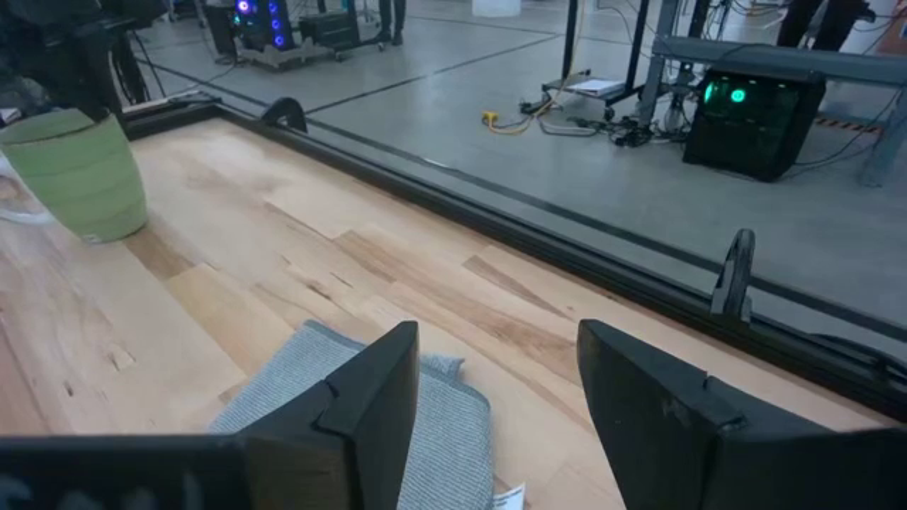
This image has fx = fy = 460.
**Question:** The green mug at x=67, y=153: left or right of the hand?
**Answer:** left

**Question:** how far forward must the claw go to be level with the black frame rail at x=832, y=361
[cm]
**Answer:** 14 centimeters

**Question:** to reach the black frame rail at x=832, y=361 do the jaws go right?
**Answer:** yes

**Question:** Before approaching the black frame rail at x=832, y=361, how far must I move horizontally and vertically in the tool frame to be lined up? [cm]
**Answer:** right 22 centimeters / down 10 centimeters

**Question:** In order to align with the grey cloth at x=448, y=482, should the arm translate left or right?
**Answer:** left

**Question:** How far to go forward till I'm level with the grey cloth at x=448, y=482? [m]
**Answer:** 0.08 meters

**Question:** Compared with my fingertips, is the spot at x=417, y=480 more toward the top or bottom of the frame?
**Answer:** bottom

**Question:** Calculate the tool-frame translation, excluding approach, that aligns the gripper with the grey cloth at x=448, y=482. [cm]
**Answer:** left 1 centimeter / down 13 centimeters

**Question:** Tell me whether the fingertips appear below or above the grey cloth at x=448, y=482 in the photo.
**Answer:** above

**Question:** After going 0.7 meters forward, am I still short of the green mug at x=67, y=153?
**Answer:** no

